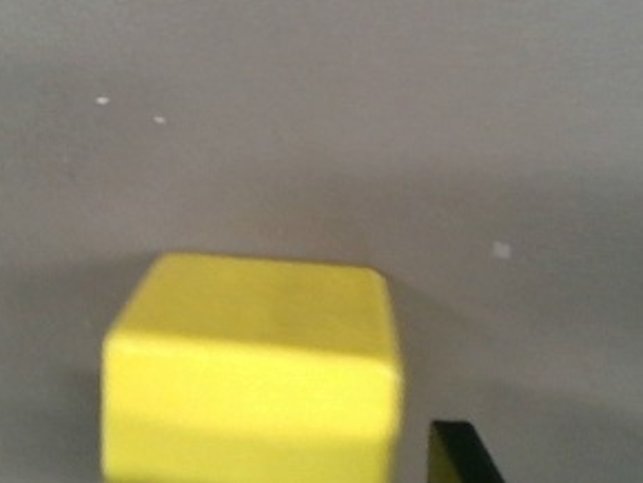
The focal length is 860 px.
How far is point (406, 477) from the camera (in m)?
0.191
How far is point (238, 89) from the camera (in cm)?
18.0
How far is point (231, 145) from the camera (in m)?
0.182
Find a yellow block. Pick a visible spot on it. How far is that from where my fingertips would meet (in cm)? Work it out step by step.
Where the fingertips would meet: pixel (184, 441), depth ~ 16.4 cm
Yellow block: pixel (256, 433), depth ~ 14.1 cm
Ahead = object depth - fingertip depth = 14.1 - 16.4 = -2.3 cm
Right of the fingertips ~ 1.3 cm
Down from the fingertips ~ -1.0 cm
Total distance = sqrt(ahead**2 + right**2 + down**2) = sqrt((-2.3)**2 + 1.3**2 + (-1.0)**2) = 2.8 cm
